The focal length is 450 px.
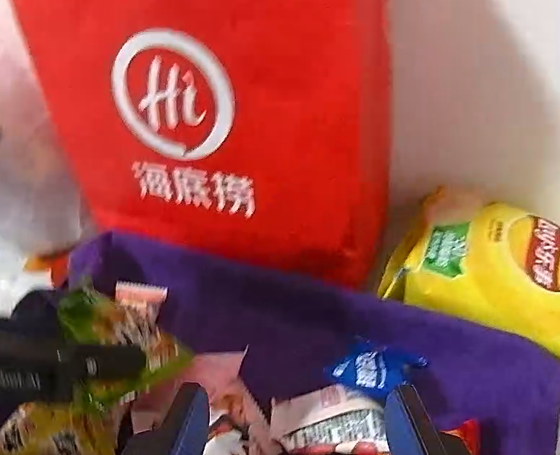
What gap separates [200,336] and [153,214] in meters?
0.096

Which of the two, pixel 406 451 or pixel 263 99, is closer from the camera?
pixel 406 451

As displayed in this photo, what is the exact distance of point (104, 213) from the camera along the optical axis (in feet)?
1.136

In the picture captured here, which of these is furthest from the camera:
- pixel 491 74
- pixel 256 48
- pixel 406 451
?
pixel 491 74

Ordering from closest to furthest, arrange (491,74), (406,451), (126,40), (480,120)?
(406,451), (126,40), (491,74), (480,120)

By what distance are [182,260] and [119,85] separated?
0.439 feet

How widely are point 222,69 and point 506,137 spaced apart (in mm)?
203

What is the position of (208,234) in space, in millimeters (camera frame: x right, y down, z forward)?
(-49, 4, 305)

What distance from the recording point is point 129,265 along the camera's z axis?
1.098 ft

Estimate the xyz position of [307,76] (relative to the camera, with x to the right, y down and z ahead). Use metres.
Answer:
(0.012, -0.071, 0.201)

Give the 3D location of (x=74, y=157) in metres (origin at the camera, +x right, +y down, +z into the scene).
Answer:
(-0.156, -0.057, 0.313)

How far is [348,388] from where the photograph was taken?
0.767ft

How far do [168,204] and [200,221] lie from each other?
0.087 ft

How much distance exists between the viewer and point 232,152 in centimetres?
25.3

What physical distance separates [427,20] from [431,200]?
0.133 meters

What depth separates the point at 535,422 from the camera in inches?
7.80

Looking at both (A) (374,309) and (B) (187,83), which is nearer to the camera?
(B) (187,83)

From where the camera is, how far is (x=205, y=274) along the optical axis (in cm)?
31.5

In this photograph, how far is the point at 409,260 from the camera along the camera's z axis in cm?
27.9

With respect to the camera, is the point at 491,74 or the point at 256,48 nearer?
the point at 256,48

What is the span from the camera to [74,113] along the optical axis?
28.1 centimetres

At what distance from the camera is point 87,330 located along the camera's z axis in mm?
209

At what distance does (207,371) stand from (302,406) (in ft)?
0.190
